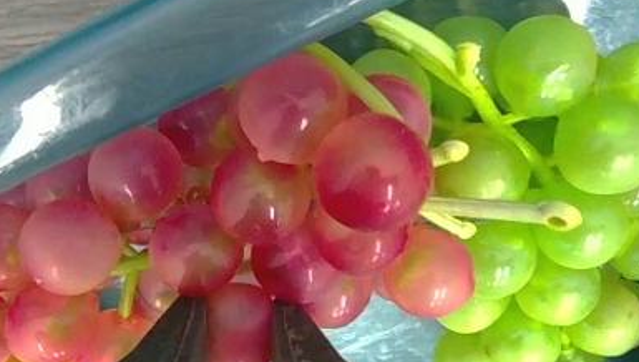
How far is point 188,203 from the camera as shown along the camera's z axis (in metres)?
0.133

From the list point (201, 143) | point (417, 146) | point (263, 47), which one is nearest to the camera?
point (263, 47)

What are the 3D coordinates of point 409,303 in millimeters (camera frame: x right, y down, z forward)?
(17, 24, 140)

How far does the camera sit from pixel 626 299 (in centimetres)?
17.0

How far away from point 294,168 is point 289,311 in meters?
0.026

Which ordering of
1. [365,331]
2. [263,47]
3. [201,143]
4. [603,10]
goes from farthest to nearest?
[365,331] > [603,10] > [201,143] > [263,47]

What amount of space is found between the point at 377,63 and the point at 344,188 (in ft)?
0.141

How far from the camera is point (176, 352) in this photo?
10.4cm

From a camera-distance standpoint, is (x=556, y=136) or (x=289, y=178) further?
(x=556, y=136)

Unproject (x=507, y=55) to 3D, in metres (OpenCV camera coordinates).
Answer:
(0.035, -0.023, 0.140)

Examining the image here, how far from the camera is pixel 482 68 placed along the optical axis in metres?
0.147

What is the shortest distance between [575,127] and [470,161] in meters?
0.020

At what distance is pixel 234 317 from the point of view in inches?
5.16

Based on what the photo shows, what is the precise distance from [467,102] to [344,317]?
1.97 inches

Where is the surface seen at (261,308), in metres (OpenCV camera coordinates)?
(-0.011, 0.024, 0.133)

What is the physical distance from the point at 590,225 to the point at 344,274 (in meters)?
0.051

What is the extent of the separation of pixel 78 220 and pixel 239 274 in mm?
32

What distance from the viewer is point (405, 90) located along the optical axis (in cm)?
13.3

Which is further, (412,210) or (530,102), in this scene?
(530,102)

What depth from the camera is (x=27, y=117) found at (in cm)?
8.8

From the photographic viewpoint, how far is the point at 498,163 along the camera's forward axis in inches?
5.65

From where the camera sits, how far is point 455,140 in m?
0.146

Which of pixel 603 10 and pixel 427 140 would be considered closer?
pixel 427 140
